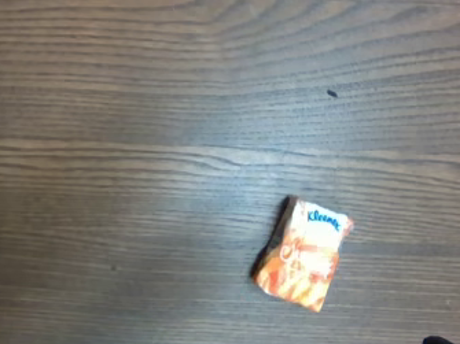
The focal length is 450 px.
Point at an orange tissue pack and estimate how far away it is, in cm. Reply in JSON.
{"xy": [302, 252], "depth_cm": 32.3}
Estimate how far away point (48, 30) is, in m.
0.345
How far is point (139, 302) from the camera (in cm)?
35.1
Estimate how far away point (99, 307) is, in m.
0.349
